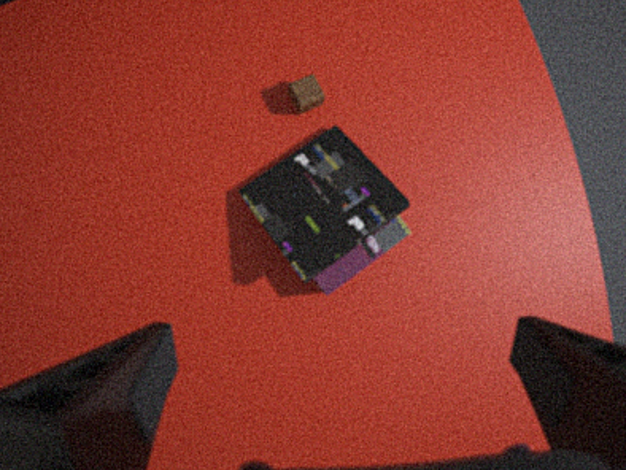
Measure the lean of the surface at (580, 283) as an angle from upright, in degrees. 90 degrees.
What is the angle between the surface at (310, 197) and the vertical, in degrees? 66 degrees.
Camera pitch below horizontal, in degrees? 84 degrees.
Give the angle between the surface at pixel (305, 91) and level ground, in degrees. 1 degree.
